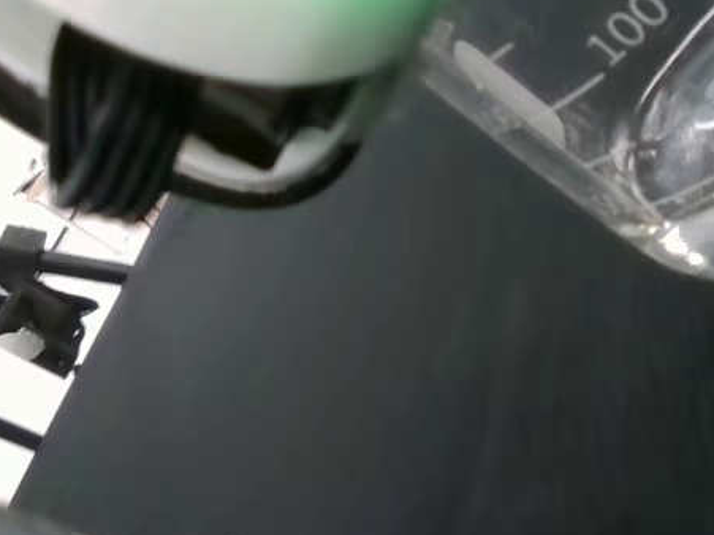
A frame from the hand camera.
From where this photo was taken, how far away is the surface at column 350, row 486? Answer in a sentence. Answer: The camera is separated from the surface at column 350, row 486 by 225 mm.
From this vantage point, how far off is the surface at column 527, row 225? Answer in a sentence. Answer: From the viewpoint of this photo, the surface at column 527, row 225 is 218 mm away.
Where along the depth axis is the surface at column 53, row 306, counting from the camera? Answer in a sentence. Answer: The estimated depth of the surface at column 53, row 306 from the camera is 3013 mm.
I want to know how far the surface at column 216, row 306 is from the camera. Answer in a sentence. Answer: In this image, the depth of the surface at column 216, row 306 is roughly 426 mm.
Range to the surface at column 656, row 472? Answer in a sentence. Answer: Looking through the camera, the surface at column 656, row 472 is about 143 mm away.
